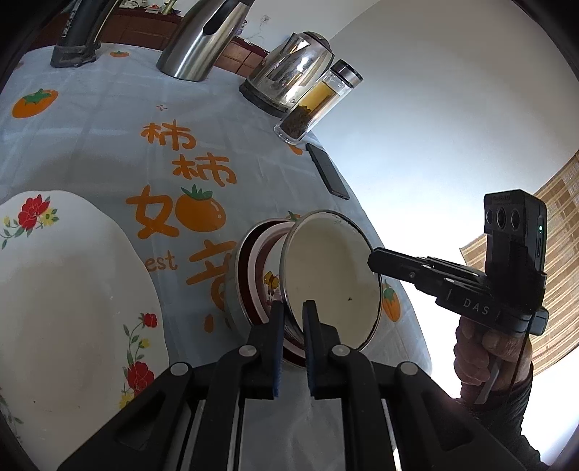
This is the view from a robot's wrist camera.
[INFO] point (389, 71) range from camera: 133 centimetres
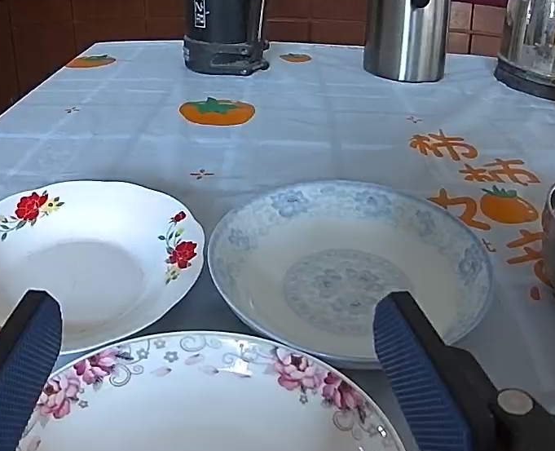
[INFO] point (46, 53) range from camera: 232 centimetres
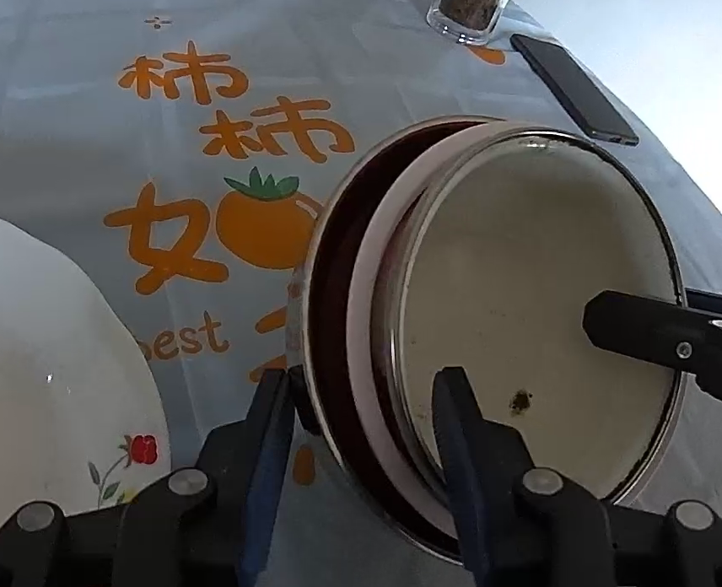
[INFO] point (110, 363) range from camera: 13 centimetres
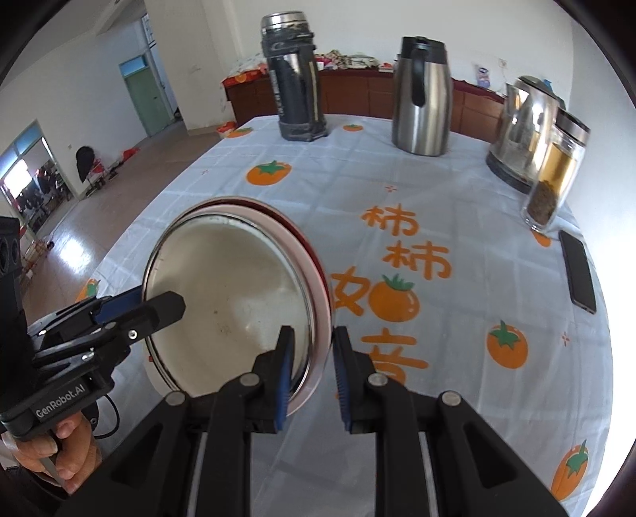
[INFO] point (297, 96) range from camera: 43 centimetres
